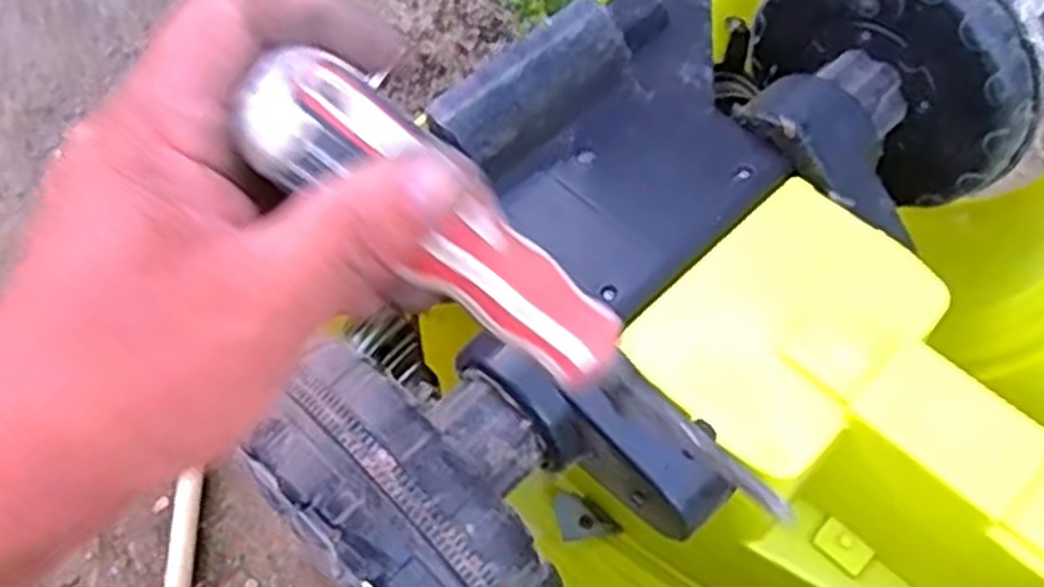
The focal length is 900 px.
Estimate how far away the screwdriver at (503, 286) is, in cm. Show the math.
Edges: (232, 112), (789, 510)
Physical size across the line of sight ≈ 17.7 cm
Size in pixels = √((789 − 232)² + (510 − 112)²) = 685 px
Depth = focal length × physical size / size in pixels = 900 × 17.7 / 685 = 23.3 cm
